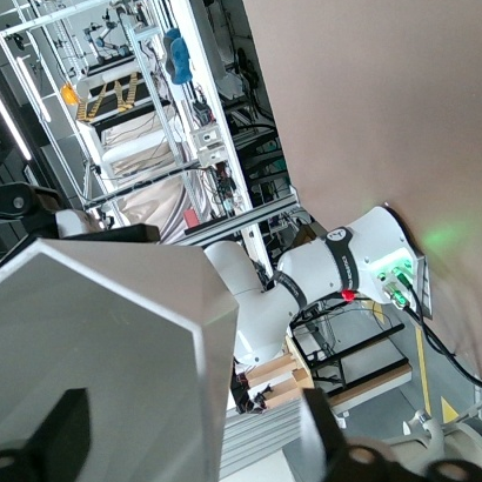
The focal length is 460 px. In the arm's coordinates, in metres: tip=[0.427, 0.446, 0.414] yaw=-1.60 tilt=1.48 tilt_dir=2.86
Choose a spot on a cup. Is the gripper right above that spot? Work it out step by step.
Cup: pixel (80, 342)
Going straight down, the gripper lands at: (194, 403)
Offset right in the image ≈ -0.035 m
Offset up in the image ≈ -0.004 m
Image right, in the arm's axes = (cos(yaw), sin(yaw)) = (cos(-1.60), sin(-1.60)) = (-0.029, -1.000)
Image up, in the arm's axes = (-sin(yaw), cos(yaw)) = (1.000, -0.029)
Move = offset right × image right + offset up × image up = -0.035 × (-0.029, -1.000) + (-0.004) × (1.000, -0.029) = (-0.003, 0.035) m
Target = tip + move = (0.427, 0.446) + (-0.003, 0.035) = (0.424, 0.481) m
Distance to move = √((-0.003)² + 0.035²) = 0.035 m
Lined up (within 0.02 m)? 0.035 ≥ 0.02, so no
